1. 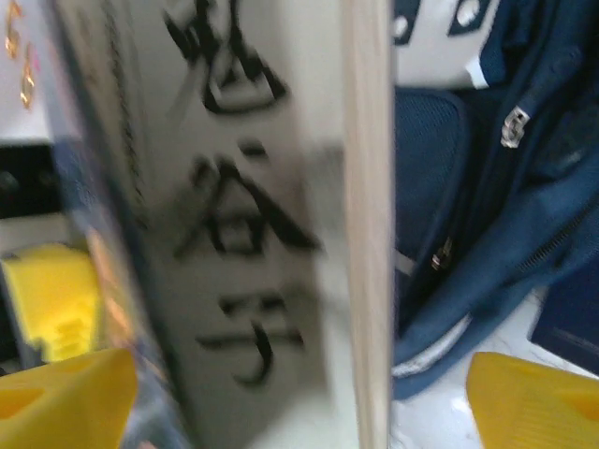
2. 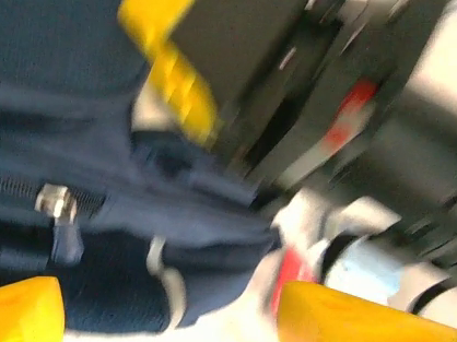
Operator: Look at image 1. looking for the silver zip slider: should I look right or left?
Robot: Right.
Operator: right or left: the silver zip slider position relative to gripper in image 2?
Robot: Left.
